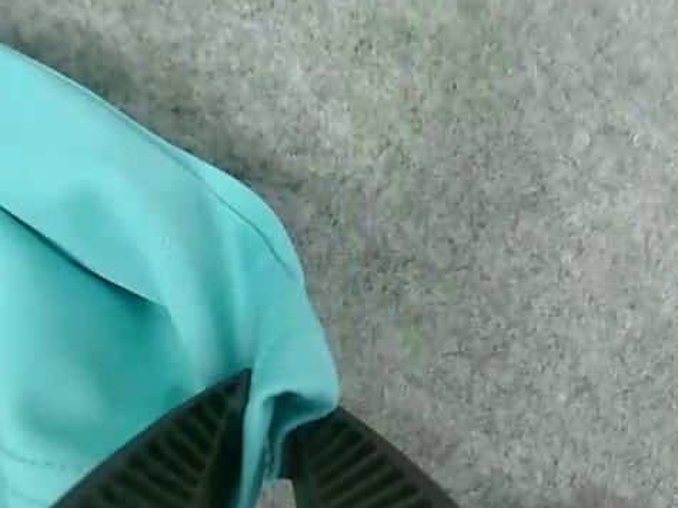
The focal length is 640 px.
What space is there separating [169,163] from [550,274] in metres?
0.149

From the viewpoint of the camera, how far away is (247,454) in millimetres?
118

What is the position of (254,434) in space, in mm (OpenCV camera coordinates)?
(-16, 33, 117)

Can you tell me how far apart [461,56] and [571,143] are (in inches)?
2.12

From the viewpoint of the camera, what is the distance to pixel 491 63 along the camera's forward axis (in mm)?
221

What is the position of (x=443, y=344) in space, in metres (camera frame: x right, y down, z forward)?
(0.036, 0.031, 0.223)

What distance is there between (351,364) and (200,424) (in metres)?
0.101

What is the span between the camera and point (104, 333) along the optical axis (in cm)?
15.3

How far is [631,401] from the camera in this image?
0.260 meters

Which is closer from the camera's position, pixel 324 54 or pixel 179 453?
pixel 179 453

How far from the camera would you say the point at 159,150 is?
14.9 cm

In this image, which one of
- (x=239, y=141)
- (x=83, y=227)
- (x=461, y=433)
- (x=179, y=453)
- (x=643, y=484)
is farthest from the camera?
(x=643, y=484)

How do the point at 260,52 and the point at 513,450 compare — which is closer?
the point at 260,52

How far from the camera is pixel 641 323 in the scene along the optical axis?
0.846 ft

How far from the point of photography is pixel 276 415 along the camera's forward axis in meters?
0.121

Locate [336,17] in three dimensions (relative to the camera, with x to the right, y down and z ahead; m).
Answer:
(-0.001, -0.071, 0.198)

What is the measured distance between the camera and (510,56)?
0.223 meters

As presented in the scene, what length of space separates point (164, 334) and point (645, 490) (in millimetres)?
216

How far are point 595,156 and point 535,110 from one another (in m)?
0.031

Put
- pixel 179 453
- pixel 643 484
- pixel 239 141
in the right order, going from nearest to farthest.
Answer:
1. pixel 179 453
2. pixel 239 141
3. pixel 643 484

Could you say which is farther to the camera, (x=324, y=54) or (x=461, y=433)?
(x=461, y=433)

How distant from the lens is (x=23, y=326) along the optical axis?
145mm

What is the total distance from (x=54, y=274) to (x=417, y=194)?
0.116 meters
